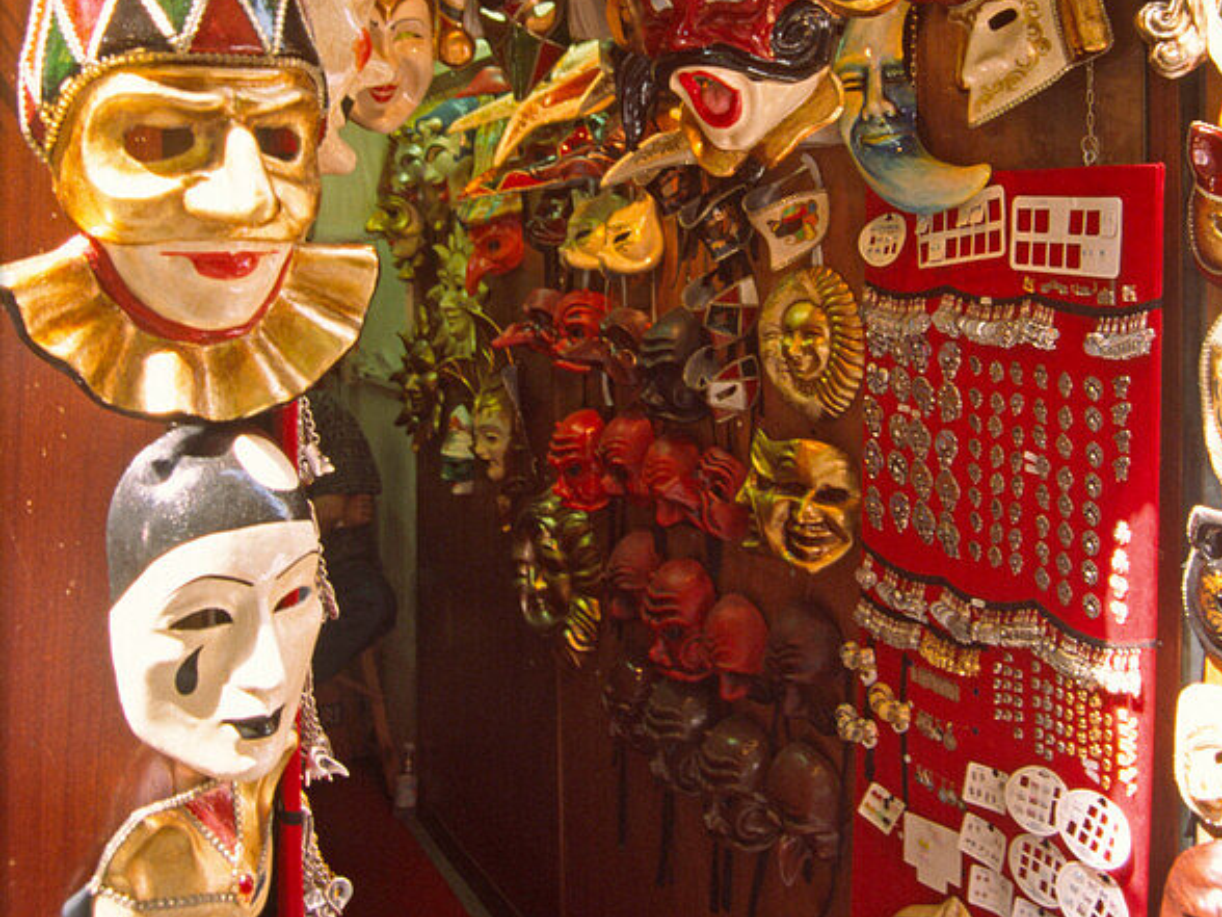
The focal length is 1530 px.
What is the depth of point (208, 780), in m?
1.154
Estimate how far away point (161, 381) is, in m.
1.133
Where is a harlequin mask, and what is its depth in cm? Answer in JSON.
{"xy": [210, 597], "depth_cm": 111.1}
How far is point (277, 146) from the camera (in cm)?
113.1
